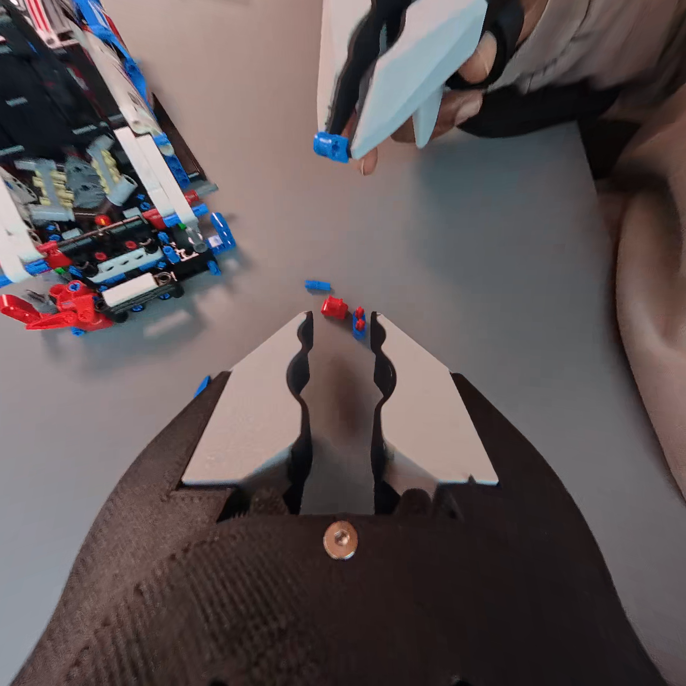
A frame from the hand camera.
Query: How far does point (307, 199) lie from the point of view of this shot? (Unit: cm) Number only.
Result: 20.9
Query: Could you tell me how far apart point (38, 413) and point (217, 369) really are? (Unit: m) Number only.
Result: 0.090
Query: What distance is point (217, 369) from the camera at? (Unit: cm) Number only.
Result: 16.2
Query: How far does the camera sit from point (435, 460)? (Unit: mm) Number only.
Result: 68
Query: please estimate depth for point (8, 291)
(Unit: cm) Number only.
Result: 17.2
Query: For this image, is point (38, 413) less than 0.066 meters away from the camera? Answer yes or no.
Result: no
